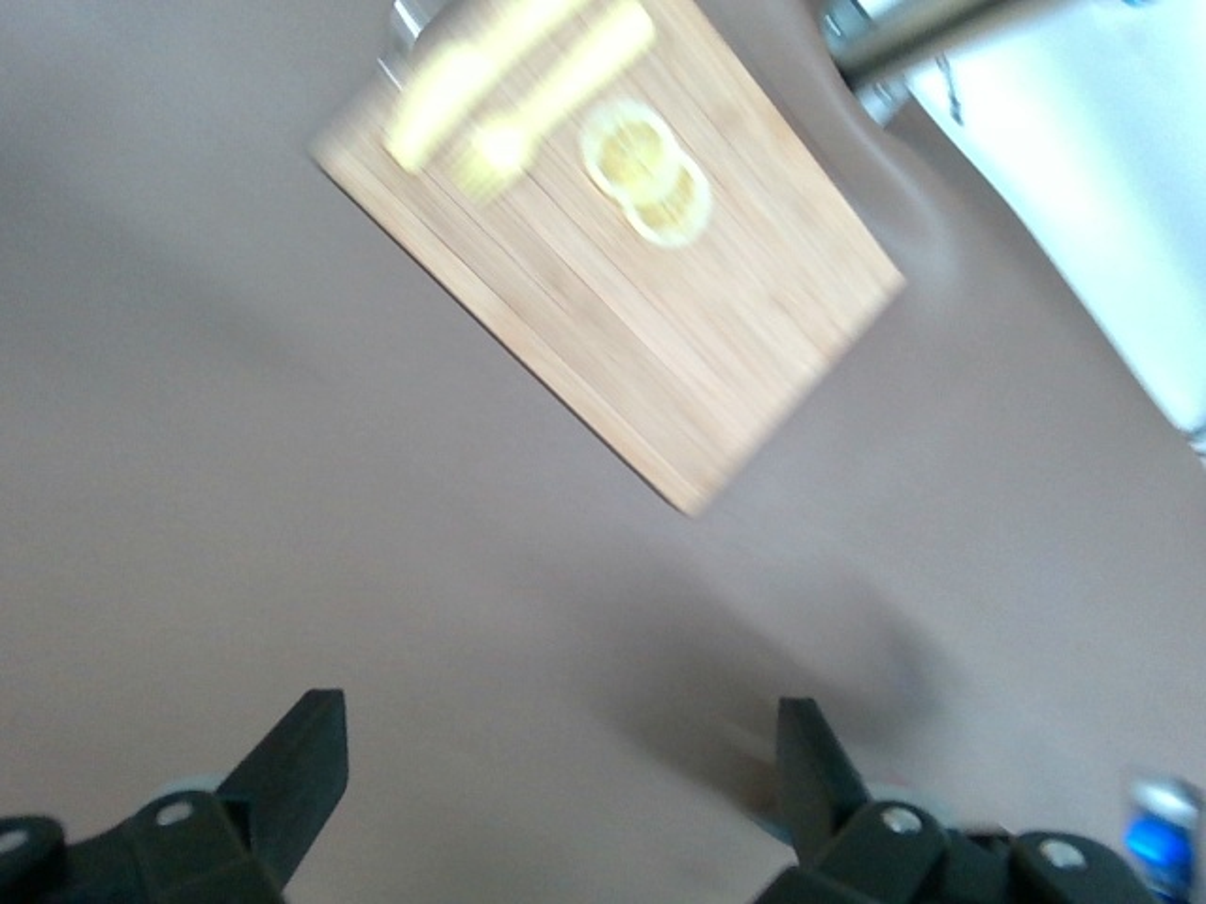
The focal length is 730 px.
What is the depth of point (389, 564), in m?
0.486
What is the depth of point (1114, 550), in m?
0.665
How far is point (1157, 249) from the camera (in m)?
0.589
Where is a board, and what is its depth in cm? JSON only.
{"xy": [622, 285], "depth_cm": 48.1}
